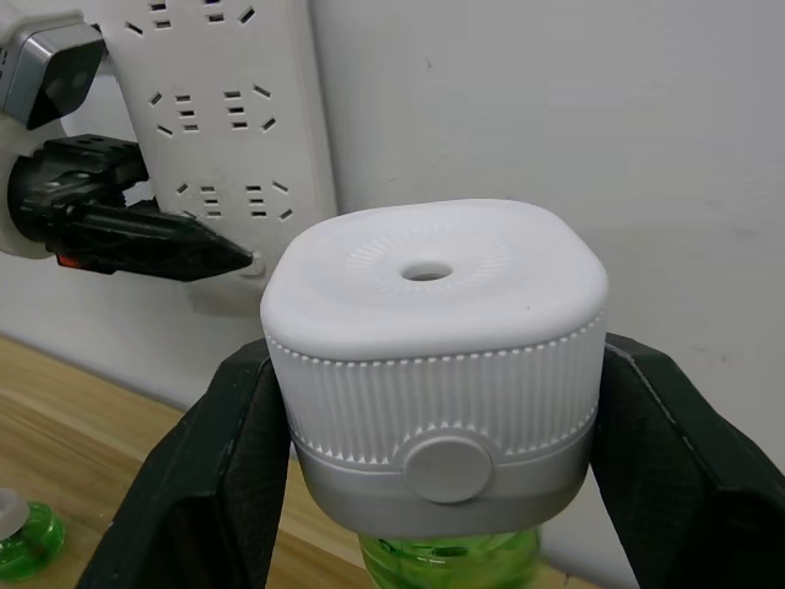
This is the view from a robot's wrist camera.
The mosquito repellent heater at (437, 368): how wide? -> The mosquito repellent heater at (437, 368): about 5.0 cm.
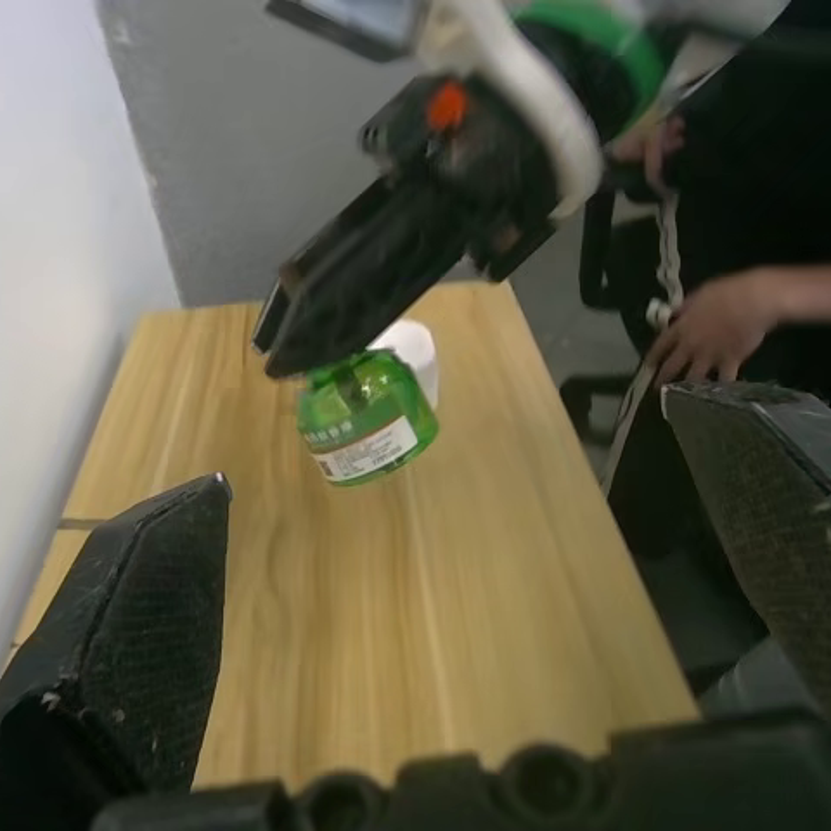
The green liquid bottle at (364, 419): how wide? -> The green liquid bottle at (364, 419): about 4.1 cm.
